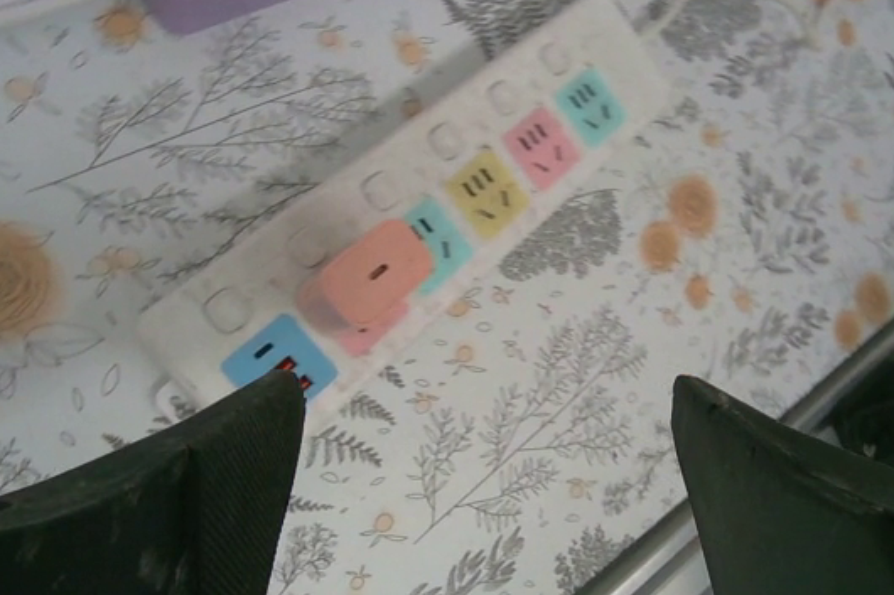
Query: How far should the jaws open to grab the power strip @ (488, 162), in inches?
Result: 3.0 inches
